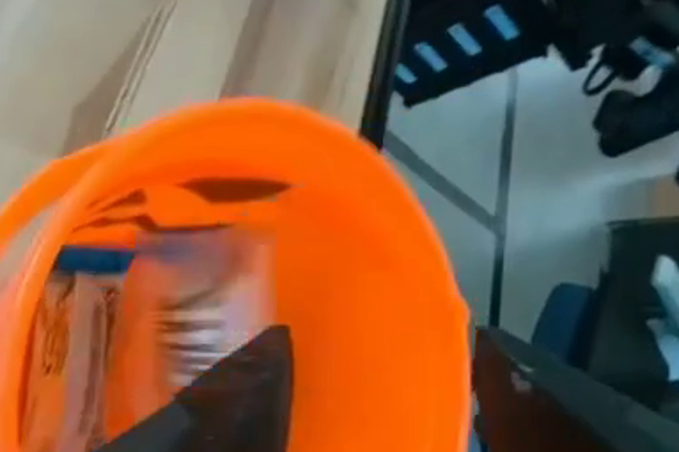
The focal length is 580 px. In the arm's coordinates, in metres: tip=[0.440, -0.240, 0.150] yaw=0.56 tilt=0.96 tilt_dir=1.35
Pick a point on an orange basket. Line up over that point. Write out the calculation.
Orange basket: at (369, 236)
Where the gripper would land: (76, 385)
Offset right in the image ~ 0.060 m
Offset up in the image ~ 0.051 m
Image right, in the arm's axes = (cos(yaw), sin(yaw)) = (cos(0.56), sin(0.56)) = (0.847, 0.531)
Image up, in the arm's axes = (-sin(yaw), cos(yaw)) = (-0.531, 0.847)
Move = offset right * image right + offset up * image up = 0.060 * (0.847, 0.531) + 0.051 * (-0.531, 0.847) = (0.024, 0.075) m
New position = tip + move = (0.440, -0.240) + (0.024, 0.075) = (0.464, -0.165) m
Distance to move = sqrt(0.024**2 + 0.075**2) = 0.079 m
Lined up before moving (within 0.02 m)? 0.079 >= 0.02, so no
